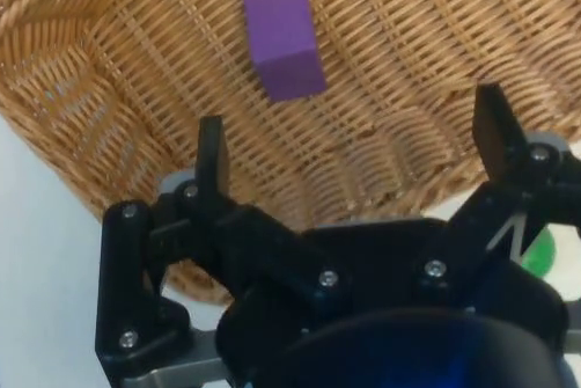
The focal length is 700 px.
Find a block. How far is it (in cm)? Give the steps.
Pixel: (284, 51)
Edge pixels: (249, 44), (314, 31)
Size in the image = √((314 − 249)² + (44 − 31)²) = 66 px
True size ≈ 3.0 cm
Distance from the camera = focal length × true size / size in the image = 700 × 3.0 / 66 = 31.8 cm
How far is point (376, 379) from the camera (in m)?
0.110
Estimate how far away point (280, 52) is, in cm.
32.2
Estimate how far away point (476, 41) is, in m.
0.338
